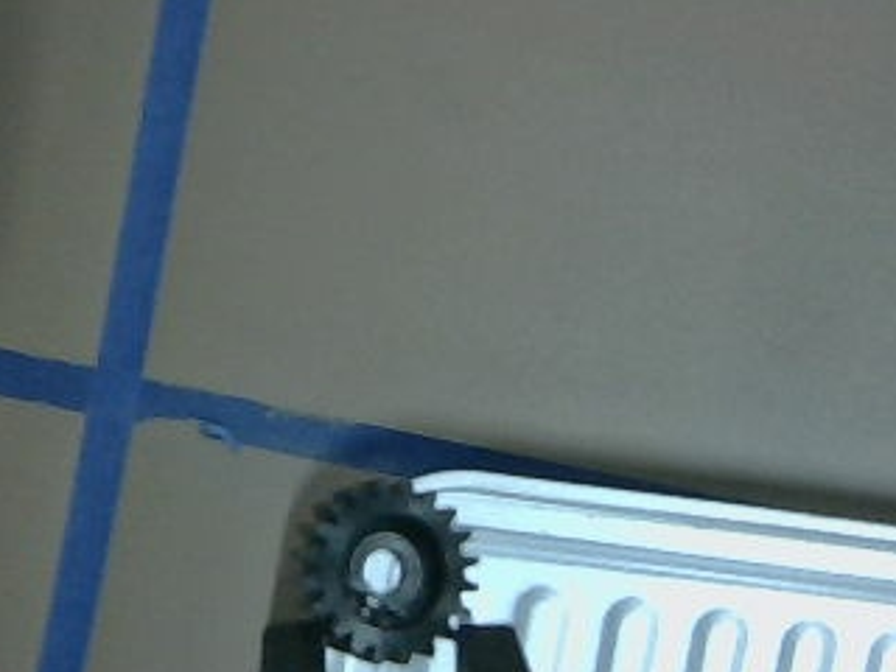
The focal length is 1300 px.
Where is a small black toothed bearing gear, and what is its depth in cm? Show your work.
Pixel: (385, 561)
Edges: (378, 481), (396, 663)
Size in the image = sqrt((396 - 378)^2 + (663 - 481)^2) = 183 px
Actual size: about 2.3 cm
Distance = focal length * actual size / size in the image = 1300 * 2.3 / 183 = 16.3 cm
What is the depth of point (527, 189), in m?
0.275
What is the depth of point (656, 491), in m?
0.284
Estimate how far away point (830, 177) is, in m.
0.278
